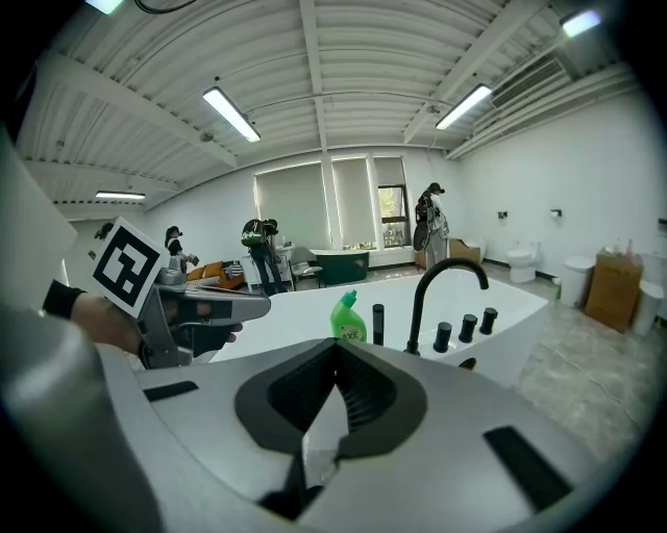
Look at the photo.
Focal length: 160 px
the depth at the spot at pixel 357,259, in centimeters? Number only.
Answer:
276.0
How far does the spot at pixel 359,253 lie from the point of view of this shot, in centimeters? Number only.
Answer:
274.7
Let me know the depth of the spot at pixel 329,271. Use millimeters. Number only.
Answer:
2686
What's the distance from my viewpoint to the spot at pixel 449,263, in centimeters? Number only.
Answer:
31.0
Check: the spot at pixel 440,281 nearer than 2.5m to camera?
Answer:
Yes.
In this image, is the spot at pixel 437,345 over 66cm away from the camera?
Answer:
No.
